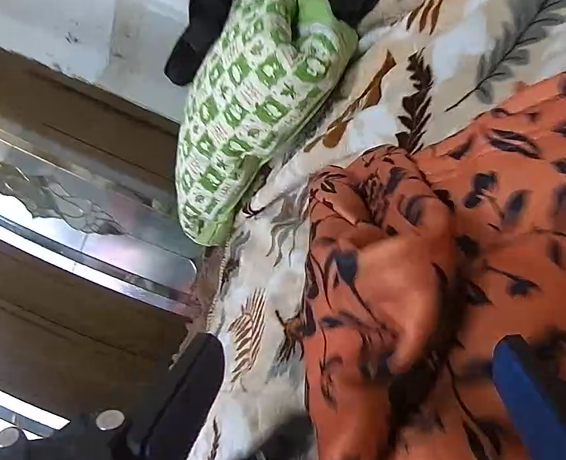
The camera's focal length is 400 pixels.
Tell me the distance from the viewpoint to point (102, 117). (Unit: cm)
122.0 cm
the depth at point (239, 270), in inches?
26.5 in
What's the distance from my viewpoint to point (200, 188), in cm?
69.5 cm
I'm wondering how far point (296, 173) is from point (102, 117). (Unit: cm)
98.3 cm
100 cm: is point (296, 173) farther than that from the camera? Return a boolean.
False
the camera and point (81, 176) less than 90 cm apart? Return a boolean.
False
